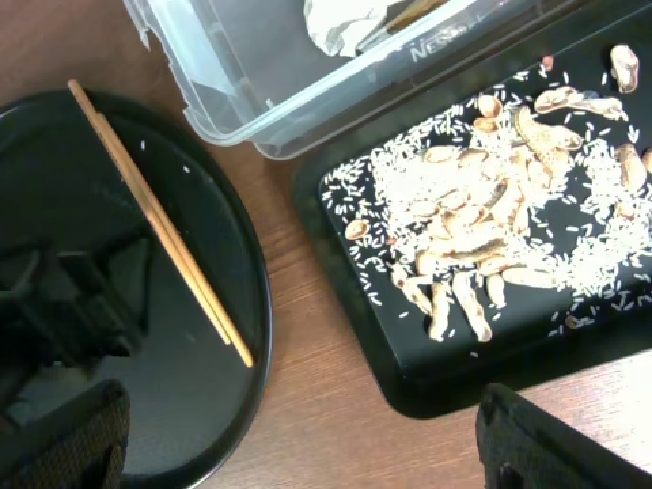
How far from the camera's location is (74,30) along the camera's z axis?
36.3 cm

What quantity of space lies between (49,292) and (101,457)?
0.17m

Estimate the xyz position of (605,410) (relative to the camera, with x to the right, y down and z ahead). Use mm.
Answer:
(182, 109, 297)

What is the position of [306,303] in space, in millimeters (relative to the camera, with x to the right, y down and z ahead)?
(-16, 45, 338)

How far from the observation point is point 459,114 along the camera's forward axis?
0.30 meters

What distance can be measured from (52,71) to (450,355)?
405 millimetres

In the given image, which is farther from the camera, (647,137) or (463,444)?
(463,444)

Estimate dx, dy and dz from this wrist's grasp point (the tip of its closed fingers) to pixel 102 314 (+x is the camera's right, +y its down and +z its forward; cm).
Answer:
(-11.5, 0.3, 13.6)

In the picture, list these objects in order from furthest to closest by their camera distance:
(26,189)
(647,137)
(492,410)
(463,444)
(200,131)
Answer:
(26,189)
(463,444)
(647,137)
(200,131)
(492,410)

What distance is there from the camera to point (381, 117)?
0.999ft

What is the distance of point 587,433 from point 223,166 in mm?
318

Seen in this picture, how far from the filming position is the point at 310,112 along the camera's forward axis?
0.26 meters

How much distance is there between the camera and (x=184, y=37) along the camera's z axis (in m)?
0.26

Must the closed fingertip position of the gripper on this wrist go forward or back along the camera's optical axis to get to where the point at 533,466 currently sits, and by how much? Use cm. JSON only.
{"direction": "back", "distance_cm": 2.0}

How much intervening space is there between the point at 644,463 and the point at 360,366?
7.49 inches

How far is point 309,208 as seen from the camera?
0.33 metres

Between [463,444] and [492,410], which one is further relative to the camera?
[463,444]

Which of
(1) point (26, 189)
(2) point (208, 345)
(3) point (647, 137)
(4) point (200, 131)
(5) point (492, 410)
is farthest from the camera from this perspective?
(1) point (26, 189)

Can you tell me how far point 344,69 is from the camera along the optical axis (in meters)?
0.21

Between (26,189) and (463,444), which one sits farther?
(26,189)

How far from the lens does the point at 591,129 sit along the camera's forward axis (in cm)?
28.1

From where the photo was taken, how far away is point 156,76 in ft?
1.14

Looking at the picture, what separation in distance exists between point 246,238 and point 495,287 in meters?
0.18

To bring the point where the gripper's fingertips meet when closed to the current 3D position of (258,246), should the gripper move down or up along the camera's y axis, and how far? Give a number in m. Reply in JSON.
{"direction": "up", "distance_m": 0.033}

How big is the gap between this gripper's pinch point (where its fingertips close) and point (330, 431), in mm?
272

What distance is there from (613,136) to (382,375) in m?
0.21

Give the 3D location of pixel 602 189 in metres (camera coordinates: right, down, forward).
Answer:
(0.171, -0.034, 0.283)
